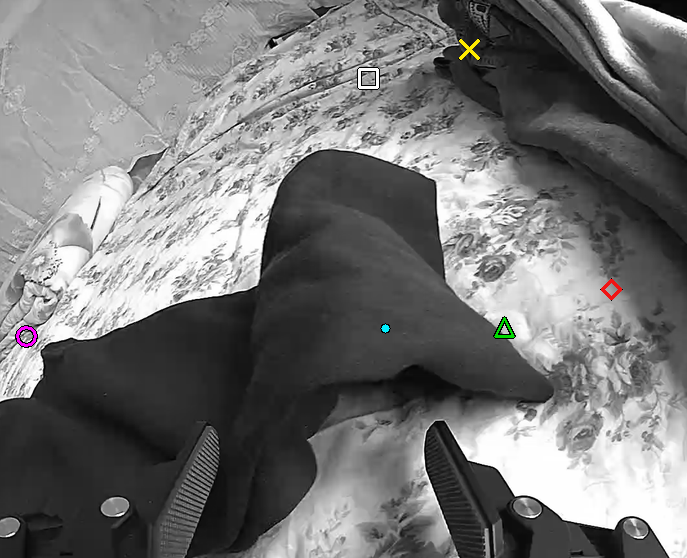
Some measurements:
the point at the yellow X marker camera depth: 0.334 metres
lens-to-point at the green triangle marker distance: 0.149 metres
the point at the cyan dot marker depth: 0.116 metres
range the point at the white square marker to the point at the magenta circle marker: 0.799 metres
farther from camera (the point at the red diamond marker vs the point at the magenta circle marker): The point at the magenta circle marker
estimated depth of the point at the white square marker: 0.564 metres
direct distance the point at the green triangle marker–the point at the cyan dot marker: 0.062 metres
